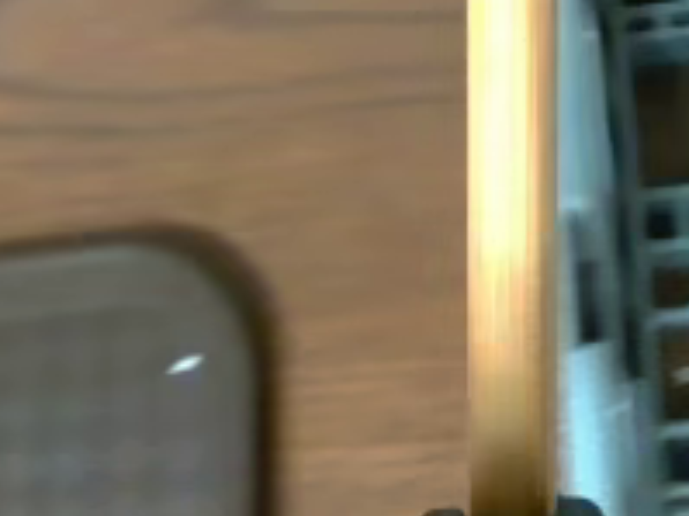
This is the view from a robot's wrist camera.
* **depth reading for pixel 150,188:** 15.0 inches
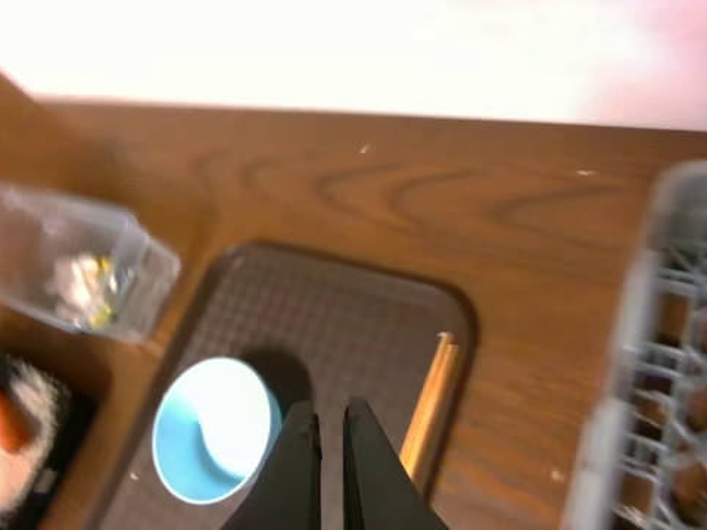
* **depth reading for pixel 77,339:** 22.6 inches
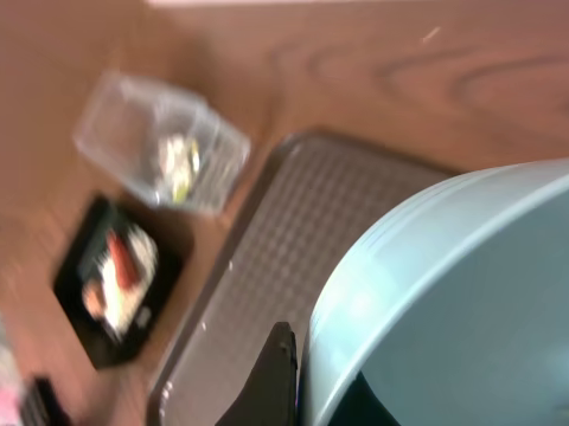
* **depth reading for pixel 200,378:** 17.8 inches
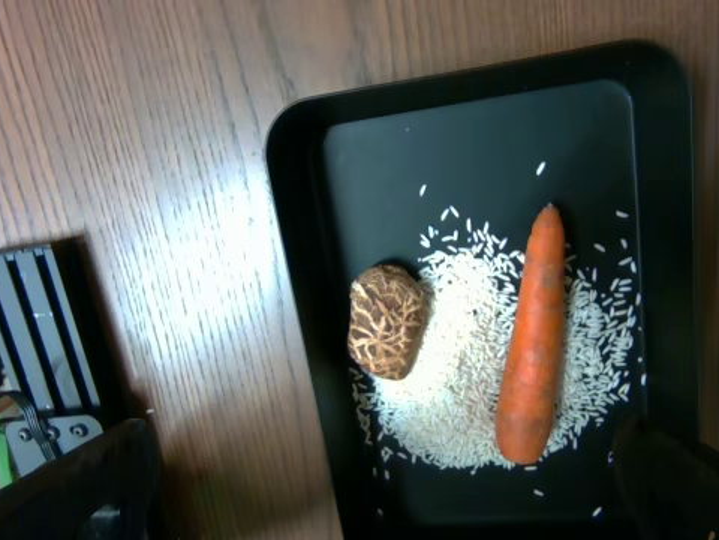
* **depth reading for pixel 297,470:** 12.6 inches
